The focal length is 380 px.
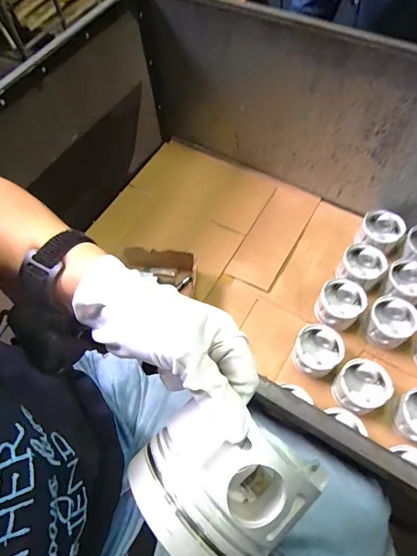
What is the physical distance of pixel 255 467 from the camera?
0.22 m

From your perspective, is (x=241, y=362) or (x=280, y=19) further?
(x=280, y=19)

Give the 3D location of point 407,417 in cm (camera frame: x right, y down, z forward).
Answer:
(40.3, 28.3, 76.2)

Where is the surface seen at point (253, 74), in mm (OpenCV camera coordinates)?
(115, -524, 967)

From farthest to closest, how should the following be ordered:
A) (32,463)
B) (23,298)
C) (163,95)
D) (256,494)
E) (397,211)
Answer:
(163,95) → (397,211) → (23,298) → (32,463) → (256,494)

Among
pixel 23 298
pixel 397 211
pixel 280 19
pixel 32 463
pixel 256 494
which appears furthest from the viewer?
pixel 397 211

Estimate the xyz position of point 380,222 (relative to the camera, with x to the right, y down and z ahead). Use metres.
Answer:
(0.465, -0.149, 1.013)

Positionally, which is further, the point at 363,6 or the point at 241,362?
the point at 363,6

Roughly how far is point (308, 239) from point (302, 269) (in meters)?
0.10

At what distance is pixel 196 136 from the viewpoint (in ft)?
3.95

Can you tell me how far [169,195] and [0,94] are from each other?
20.50 inches

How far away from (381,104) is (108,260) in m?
0.81

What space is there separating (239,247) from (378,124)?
45.1 centimetres

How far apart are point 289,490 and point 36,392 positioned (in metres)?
0.27

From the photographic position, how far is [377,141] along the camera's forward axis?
884mm

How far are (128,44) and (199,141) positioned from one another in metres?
0.33

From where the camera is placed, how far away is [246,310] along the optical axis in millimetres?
964

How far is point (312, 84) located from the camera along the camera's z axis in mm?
893

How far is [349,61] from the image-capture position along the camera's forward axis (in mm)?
796

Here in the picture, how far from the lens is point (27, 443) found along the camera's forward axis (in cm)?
24.0

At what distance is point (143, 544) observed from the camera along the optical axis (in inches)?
16.72

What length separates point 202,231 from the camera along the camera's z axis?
43.67 inches

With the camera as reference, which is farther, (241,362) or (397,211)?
(397,211)
